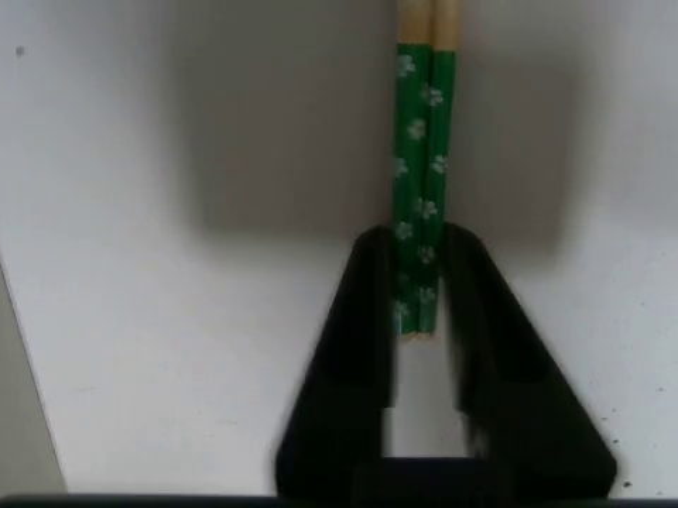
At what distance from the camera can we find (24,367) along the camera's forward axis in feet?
0.522

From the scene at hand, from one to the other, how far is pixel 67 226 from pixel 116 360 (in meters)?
0.047

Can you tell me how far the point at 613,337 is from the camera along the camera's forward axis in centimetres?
14.0

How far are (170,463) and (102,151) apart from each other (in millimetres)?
116

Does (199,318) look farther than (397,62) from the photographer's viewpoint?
Yes

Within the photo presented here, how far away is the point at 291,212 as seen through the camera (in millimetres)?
133

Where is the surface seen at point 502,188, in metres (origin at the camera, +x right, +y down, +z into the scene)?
(0.045, -0.018, 0.124)

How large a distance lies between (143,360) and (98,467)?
0.057 meters

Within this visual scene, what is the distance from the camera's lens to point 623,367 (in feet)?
0.473

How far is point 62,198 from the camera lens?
133 mm

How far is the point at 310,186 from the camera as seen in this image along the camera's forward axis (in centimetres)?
12.9

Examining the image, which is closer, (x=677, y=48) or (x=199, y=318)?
(x=677, y=48)

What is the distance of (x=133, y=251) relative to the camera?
0.140m

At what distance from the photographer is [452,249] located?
115 millimetres

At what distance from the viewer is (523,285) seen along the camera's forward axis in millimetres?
136

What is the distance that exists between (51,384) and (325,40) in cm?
14.1

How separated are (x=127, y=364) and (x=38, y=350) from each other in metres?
0.028

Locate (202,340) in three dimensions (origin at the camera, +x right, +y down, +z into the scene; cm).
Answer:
(-4.3, 2.8, 15.2)

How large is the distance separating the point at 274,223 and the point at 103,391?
8.7 centimetres

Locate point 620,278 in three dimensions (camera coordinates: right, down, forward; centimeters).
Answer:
(8.5, 0.7, 13.2)
